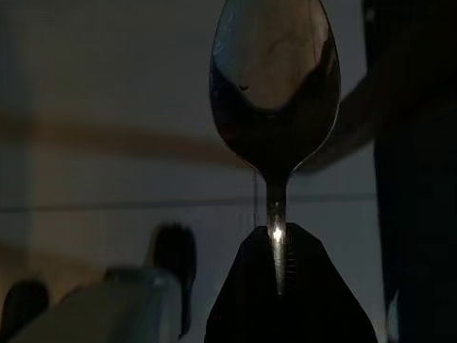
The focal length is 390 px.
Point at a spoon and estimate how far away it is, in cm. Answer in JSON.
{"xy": [275, 76], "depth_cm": 10.7}
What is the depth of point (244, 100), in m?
0.11
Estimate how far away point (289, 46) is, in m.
0.11
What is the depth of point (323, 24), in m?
0.11
